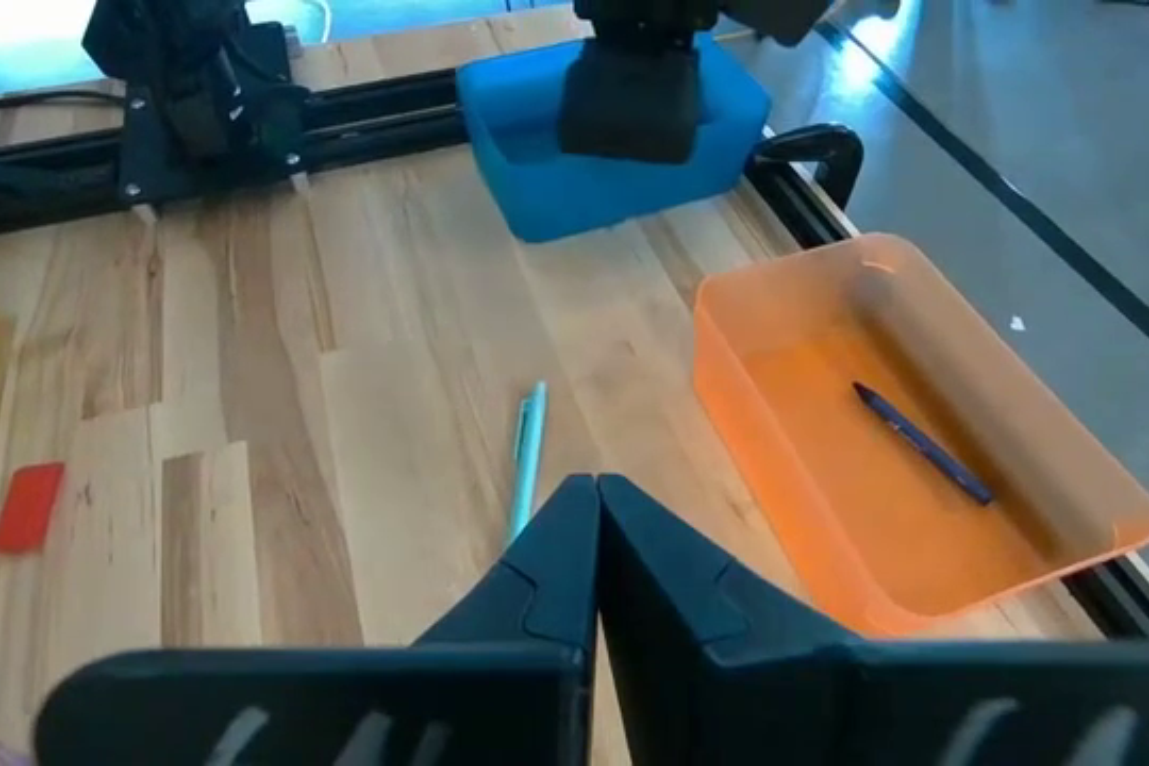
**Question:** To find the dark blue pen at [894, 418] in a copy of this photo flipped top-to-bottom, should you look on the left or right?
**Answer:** Right

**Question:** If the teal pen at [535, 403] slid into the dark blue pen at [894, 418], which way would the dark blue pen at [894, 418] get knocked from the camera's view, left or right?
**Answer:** Right

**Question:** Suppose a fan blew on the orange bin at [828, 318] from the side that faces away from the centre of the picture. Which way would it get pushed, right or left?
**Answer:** Left

